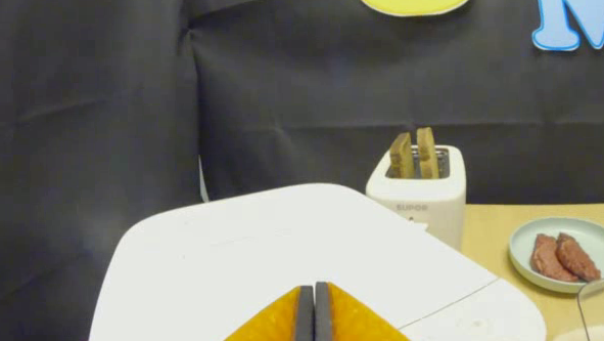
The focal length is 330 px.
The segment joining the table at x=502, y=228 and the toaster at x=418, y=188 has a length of 29.0 cm.
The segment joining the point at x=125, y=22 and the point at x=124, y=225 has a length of 66.1 cm.
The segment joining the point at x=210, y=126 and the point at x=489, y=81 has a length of 81.7 cm.
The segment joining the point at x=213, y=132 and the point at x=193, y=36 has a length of 37.1 cm.
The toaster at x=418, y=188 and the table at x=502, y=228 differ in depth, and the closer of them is the toaster.
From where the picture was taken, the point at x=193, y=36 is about 94.5 cm away.
